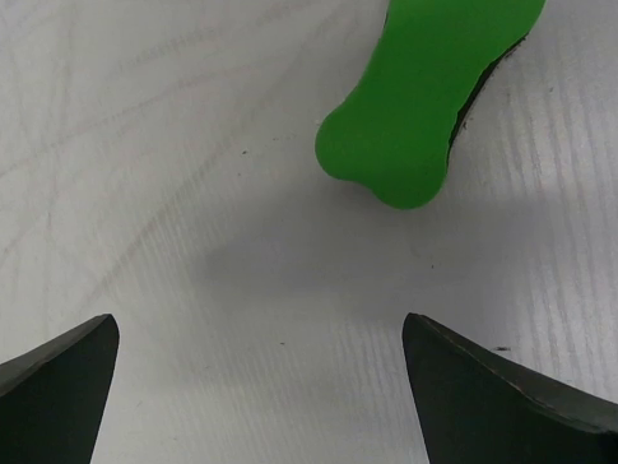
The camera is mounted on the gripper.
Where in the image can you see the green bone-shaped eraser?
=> column 433, row 84
